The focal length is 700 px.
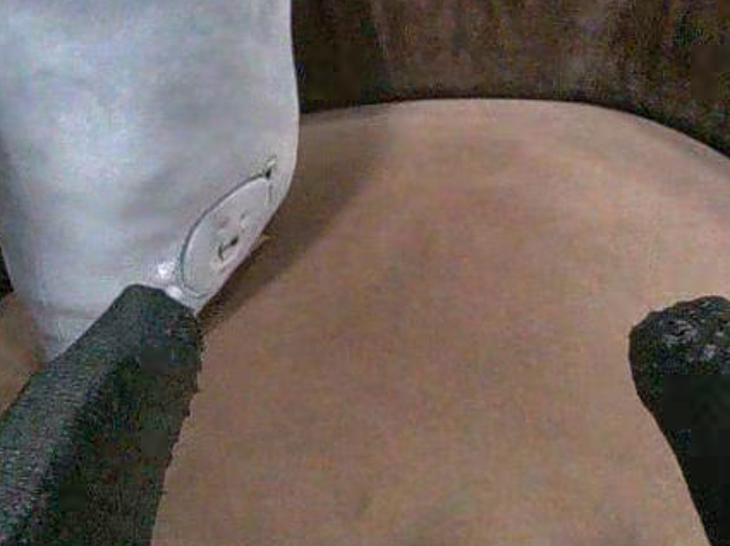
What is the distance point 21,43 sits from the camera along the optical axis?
10.36 inches

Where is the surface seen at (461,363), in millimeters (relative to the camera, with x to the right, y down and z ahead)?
(55, 52, 397)

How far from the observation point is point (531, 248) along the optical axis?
464 mm

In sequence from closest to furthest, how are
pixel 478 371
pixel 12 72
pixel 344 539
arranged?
pixel 12 72 < pixel 344 539 < pixel 478 371

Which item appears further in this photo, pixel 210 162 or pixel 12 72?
pixel 210 162

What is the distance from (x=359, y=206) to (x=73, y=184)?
234 millimetres

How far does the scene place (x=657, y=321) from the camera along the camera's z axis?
0.325 ft

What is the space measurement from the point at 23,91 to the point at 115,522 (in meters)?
0.249

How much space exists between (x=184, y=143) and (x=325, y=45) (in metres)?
0.285

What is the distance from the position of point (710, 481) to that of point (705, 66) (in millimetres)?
533

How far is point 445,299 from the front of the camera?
0.432m

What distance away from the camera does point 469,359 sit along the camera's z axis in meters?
0.398

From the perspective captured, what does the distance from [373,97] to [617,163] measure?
21.5 cm

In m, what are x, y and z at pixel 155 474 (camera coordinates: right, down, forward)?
(-0.026, 0.025, 0.085)

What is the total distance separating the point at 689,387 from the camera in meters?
0.090

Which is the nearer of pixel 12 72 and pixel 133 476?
pixel 133 476

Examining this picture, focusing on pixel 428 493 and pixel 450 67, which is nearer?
pixel 428 493

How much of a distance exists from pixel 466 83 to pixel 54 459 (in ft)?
1.943

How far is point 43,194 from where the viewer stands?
1.008 ft

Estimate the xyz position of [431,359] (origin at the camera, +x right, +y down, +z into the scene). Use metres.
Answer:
(0.038, 0.050, 0.399)

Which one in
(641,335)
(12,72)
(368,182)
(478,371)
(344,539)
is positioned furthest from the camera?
(368,182)

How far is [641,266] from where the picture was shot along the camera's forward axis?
0.450 meters

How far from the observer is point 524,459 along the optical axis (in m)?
0.357
